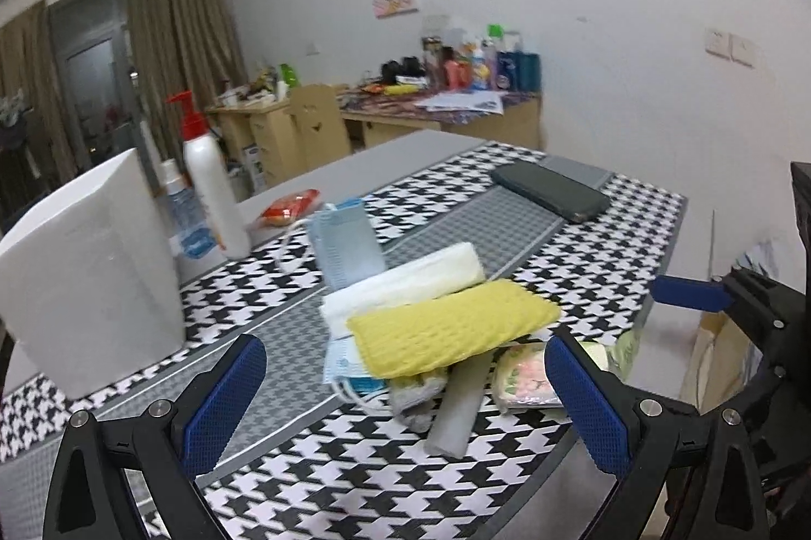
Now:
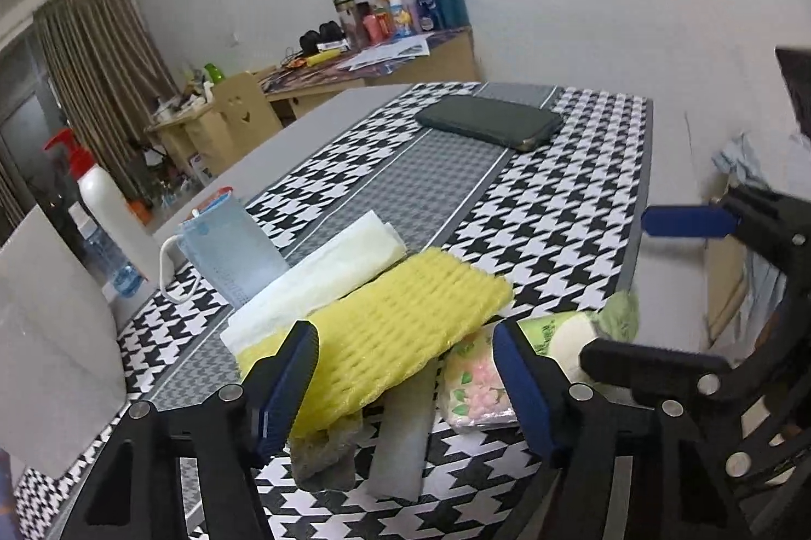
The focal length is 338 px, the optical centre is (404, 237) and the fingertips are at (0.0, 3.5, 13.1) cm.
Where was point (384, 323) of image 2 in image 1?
[465, 321]
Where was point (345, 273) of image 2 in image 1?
[439, 281]
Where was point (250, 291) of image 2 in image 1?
[351, 279]
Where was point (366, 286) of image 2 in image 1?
[454, 294]
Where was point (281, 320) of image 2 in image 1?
[382, 306]
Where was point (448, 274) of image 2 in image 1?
[519, 298]
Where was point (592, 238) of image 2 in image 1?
[615, 299]
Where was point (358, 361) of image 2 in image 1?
[445, 341]
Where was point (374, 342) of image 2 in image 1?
[458, 332]
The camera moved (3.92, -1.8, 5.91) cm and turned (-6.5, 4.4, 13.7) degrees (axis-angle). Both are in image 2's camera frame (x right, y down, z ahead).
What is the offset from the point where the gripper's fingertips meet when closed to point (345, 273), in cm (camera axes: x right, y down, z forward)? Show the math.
In image 1: (439, 281)
Lens distortion: small
Without the rotation = (439, 281) rotated by (6.5, -4.4, -13.7) degrees = (418, 236)
Disparity in x = 418 - 345 = 73 px
Pixels from centre = 418 - 404 = 14 px
Depth = (focal length × move right - pixels from centre × move ahead) / disparity = (338 × 3.92 - 14 × 5.91) / 73 = (1324.96 - 82.74) / 73 = 1242.22 / 73 = 17.0 cm
Right of the camera = (x - centre x) × depth / focal length = (345 - 404) × 17.0 / 338 = -3.0 cm
Down from the camera = (y - centre y) × depth / focal length = (273 - 237) × 17.0 / 338 = 1.8 cm
From the fingertips = (right, down, depth) - fingertips = (-3.0, 1.8, 17.0) - (0.0, 3.5, 13.1) = (-3.0, -1.7, 3.9) cm
Is that point where the fingertips would close? no
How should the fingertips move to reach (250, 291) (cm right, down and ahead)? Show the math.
In image 1: (351, 279)
Lens distortion: too large to triangulate
Depth by eye ≈ 18.8 cm
Right of the camera ≈ -9.3 cm
Down from the camera ≈ 3.3 cm
From the fingertips = (right, down, depth) - fingertips = (-9.3, 3.3, 18.8) - (0.0, 3.5, 13.1) = (-9.3, -0.2, 5.7) cm
Is that point where the fingertips would close? no
